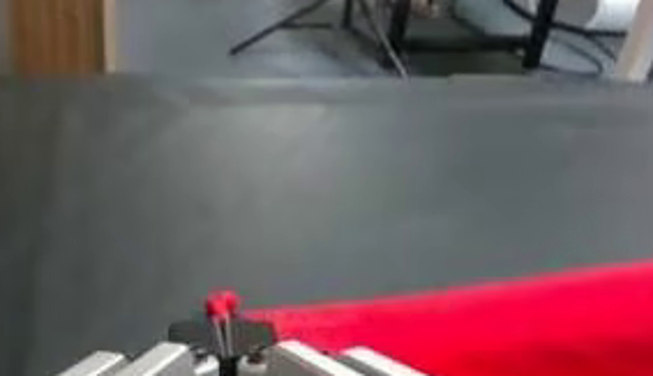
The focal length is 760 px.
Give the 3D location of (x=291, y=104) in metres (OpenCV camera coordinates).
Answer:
(-0.026, -0.058, 0.534)

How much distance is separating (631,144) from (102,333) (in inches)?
15.36

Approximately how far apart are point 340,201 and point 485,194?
0.092m

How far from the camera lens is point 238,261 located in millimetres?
391

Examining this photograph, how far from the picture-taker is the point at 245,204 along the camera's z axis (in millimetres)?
431

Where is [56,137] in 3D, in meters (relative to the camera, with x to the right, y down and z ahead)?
(-0.169, -0.032, 0.455)

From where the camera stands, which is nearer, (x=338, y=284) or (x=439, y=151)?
(x=338, y=284)

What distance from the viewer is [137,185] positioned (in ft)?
1.402

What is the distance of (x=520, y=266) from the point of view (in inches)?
16.85

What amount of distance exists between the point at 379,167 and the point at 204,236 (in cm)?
13.4

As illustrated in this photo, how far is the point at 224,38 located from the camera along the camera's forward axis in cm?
252.8

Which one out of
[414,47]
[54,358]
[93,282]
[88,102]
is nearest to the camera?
[54,358]

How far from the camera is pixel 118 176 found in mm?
433

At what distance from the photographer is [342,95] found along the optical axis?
0.558 m

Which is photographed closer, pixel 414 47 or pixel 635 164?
pixel 635 164

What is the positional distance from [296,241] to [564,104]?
273 millimetres

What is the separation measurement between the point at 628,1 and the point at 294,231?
2784 millimetres

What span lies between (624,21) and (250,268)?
283.5 centimetres

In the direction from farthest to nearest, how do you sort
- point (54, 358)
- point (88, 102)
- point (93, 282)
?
1. point (88, 102)
2. point (93, 282)
3. point (54, 358)

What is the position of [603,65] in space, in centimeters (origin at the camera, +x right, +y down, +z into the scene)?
(89.7, -40.9, 268.5)

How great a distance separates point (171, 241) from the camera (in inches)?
15.53

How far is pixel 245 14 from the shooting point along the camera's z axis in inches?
107.07

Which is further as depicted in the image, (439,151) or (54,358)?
(439,151)
